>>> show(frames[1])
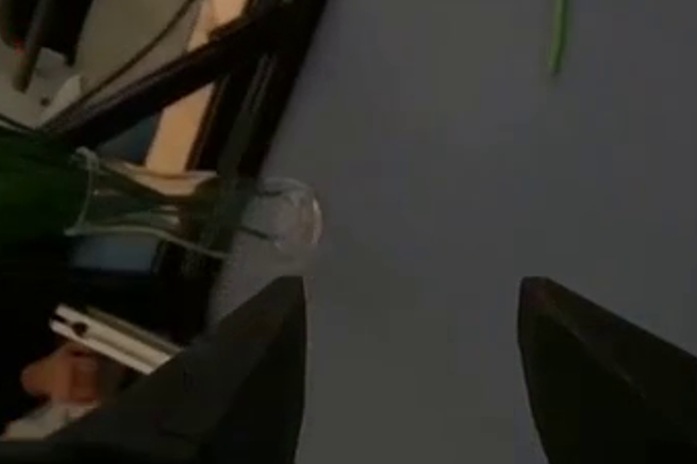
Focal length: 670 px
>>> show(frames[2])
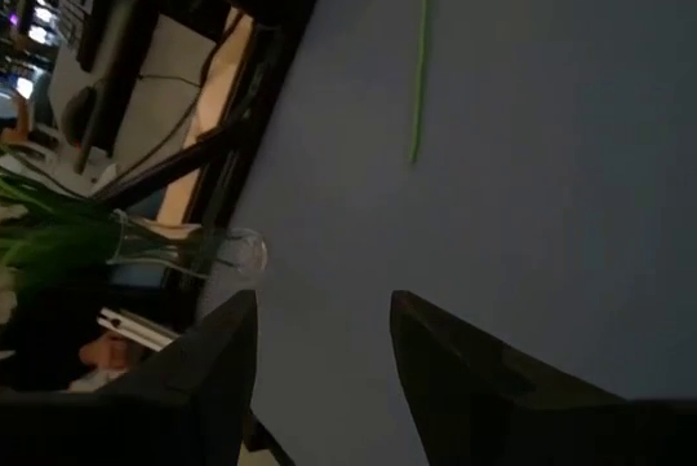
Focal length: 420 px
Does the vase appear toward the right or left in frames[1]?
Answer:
left
